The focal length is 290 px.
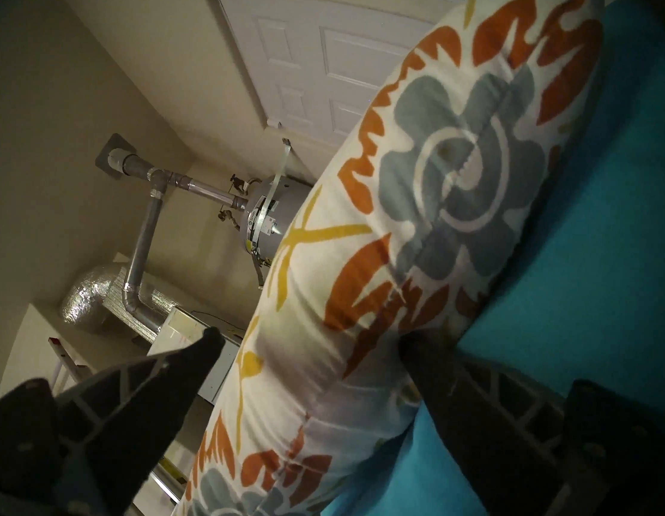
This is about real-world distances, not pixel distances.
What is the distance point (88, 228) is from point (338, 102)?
218.3 centimetres

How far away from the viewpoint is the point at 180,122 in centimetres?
220.6

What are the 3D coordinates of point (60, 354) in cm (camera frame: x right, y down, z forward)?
(-174.8, 61.5, 152.0)

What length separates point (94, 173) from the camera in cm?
193.3

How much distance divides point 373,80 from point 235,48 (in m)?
0.670

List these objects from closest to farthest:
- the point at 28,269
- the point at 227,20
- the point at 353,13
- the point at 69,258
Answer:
the point at 353,13 → the point at 227,20 → the point at 28,269 → the point at 69,258

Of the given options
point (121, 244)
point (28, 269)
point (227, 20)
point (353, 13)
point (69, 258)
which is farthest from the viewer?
point (121, 244)

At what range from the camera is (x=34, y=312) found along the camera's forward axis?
170.2 cm

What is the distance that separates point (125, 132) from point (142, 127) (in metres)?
0.154

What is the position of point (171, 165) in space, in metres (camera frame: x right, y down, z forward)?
(-1.490, -0.882, 2.572)

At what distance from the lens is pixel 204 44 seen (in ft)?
4.121

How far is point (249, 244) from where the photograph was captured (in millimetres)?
2037

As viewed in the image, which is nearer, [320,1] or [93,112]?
[320,1]

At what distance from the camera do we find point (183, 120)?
7.045 feet

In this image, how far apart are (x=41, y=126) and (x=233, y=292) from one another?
5.989ft

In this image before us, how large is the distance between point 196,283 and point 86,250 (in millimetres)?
960

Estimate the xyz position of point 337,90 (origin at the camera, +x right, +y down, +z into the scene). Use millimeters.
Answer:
(27, -733, 1254)

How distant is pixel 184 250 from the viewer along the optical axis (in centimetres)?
251.7

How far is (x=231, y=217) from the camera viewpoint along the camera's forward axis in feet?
7.687

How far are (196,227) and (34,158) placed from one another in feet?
4.437

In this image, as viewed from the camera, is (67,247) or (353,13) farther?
(67,247)

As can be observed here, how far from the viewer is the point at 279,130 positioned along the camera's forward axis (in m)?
1.735

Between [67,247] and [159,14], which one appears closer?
[159,14]
